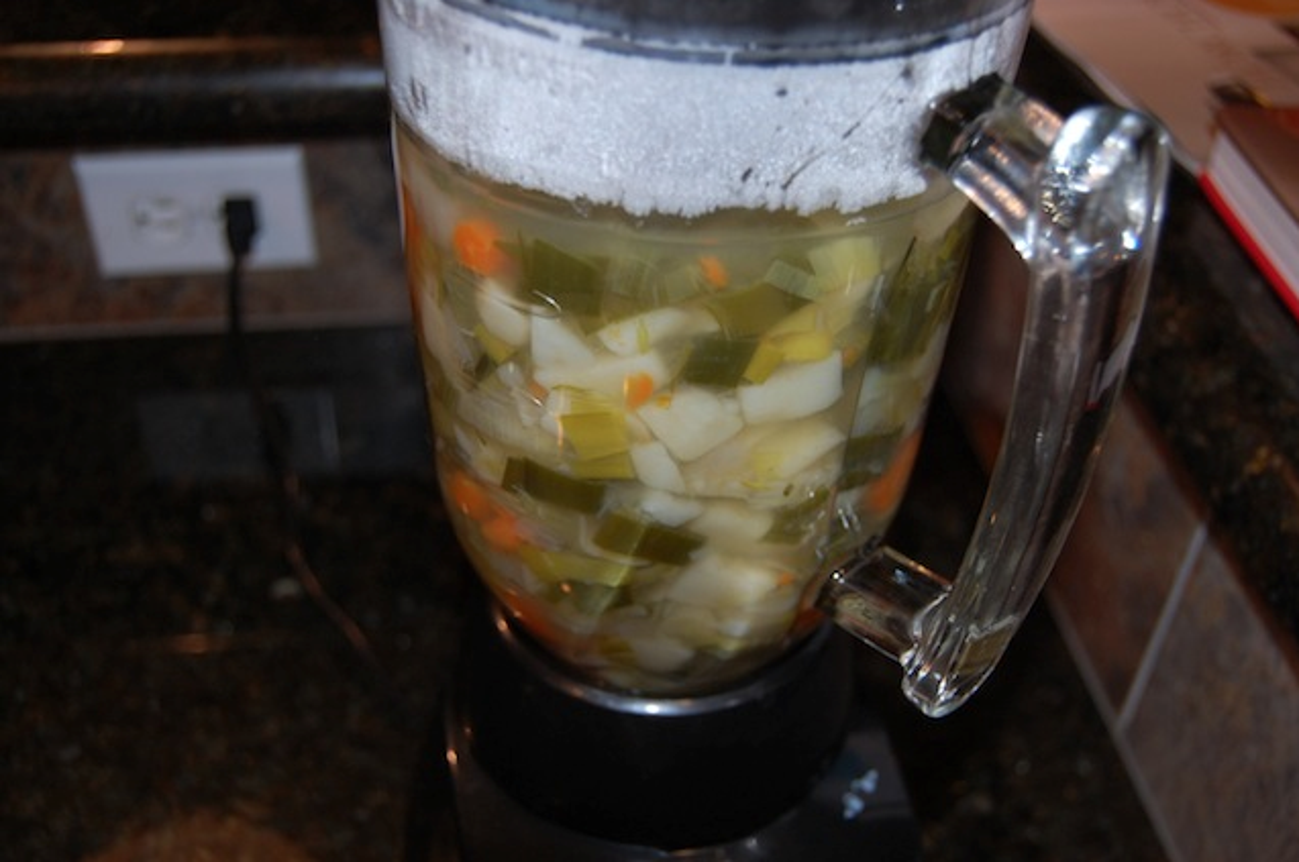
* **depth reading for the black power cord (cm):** 92
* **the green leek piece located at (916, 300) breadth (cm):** 2
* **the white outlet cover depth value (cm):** 96
